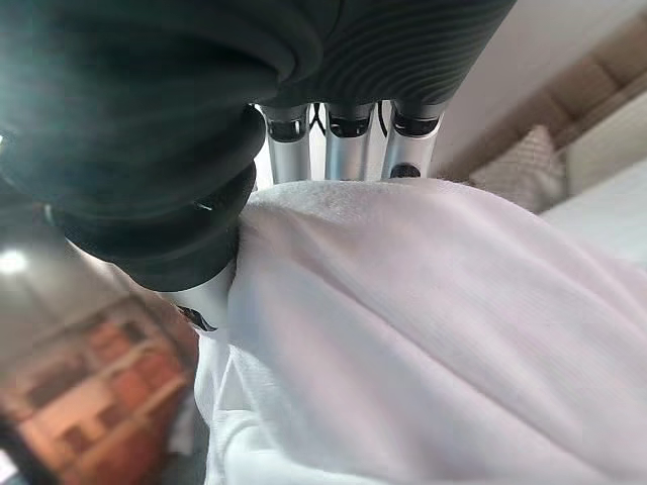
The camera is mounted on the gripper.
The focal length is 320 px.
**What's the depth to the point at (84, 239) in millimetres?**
56 mm

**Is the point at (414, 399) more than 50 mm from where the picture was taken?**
Yes

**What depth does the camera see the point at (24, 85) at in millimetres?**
39 mm

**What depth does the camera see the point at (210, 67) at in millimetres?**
44 mm

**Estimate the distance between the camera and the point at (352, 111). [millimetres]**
94 mm

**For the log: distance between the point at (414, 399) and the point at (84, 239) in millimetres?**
73 mm

